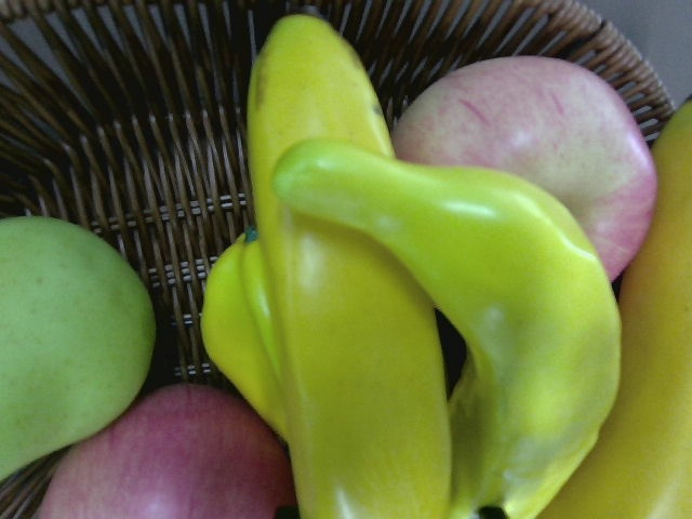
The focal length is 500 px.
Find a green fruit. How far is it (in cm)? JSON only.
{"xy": [66, 336], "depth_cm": 13.0}
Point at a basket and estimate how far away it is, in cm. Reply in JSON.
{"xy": [162, 131], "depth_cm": 17.1}
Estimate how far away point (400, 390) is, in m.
0.104
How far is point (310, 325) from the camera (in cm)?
10.5
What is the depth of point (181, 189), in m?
0.179
